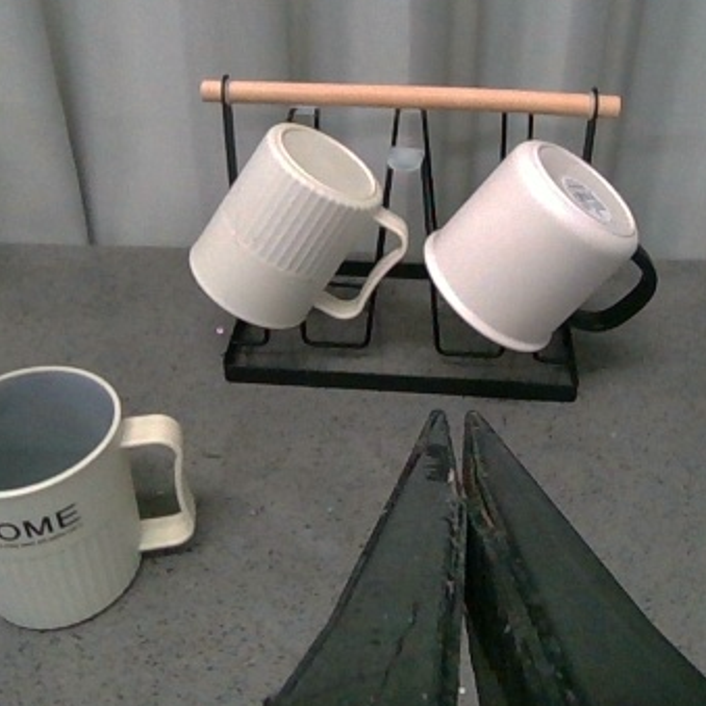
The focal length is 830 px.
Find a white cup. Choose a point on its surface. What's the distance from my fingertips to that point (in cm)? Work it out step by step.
Where the fingertips would meet: at (430, 431), depth: about 10.0 cm
White cup: at (23, 455), depth: about 41.3 cm
Forward = object depth - fingertip depth = 41.3 - 10.0 = 31.3 cm
Right of the fingertips: about -17.9 cm
Down from the fingertips: about 8.3 cm
Distance = sqrt(forward^2 + right^2 + down^2) = sqrt(31.3^2 + (-17.9)^2 + 8.3^2) = 37.0 cm
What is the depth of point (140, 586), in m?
0.408
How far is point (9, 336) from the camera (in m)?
0.581
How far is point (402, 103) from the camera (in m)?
0.493
